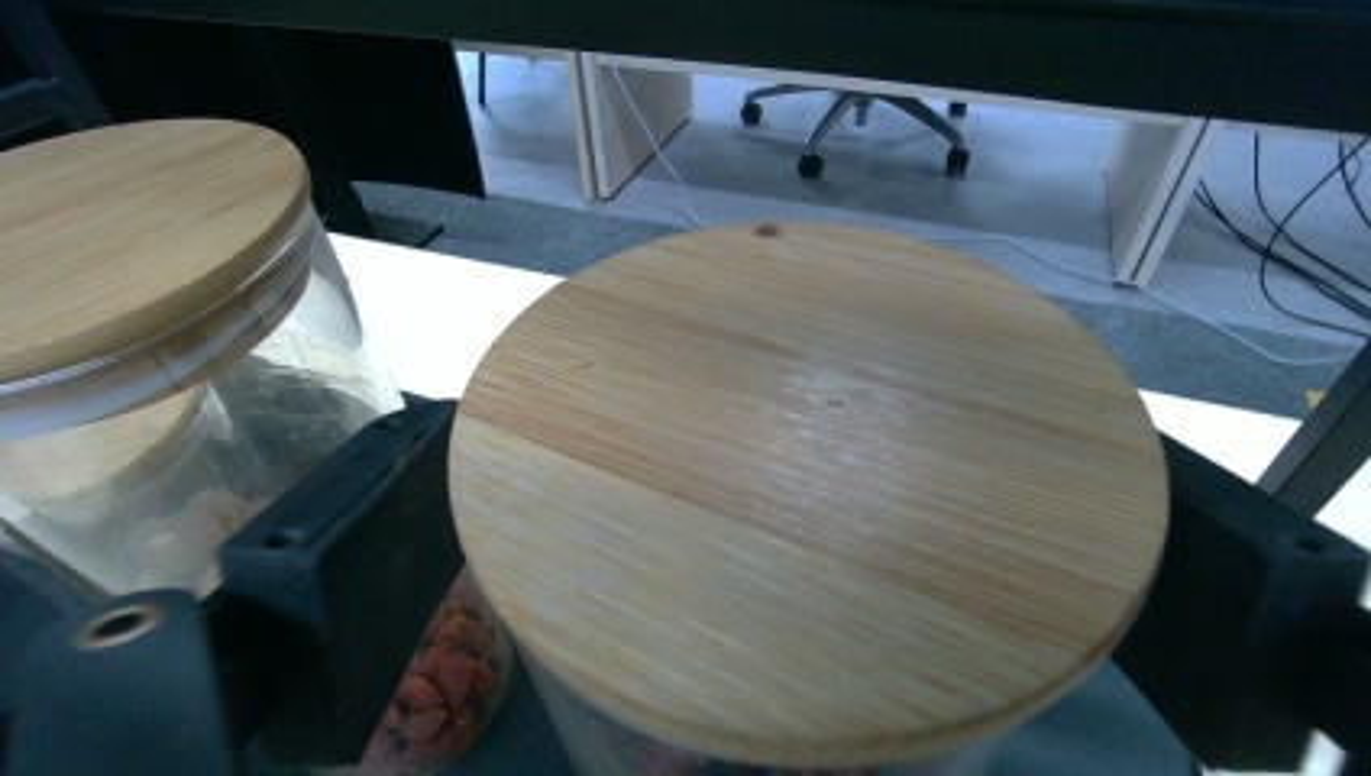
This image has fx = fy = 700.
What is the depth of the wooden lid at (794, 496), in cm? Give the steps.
Actual span ≈ 6.1 cm
Opposite edges: (454, 496), (1165, 496)
Span in the image = 1165 - 454 = 711 px
Distance from the camera = focal length * actual span / span in the image = 700 * 6.1 / 711 = 6.0 cm
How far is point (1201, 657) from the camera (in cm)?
6.9
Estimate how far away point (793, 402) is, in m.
0.067
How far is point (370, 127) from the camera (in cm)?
140.3
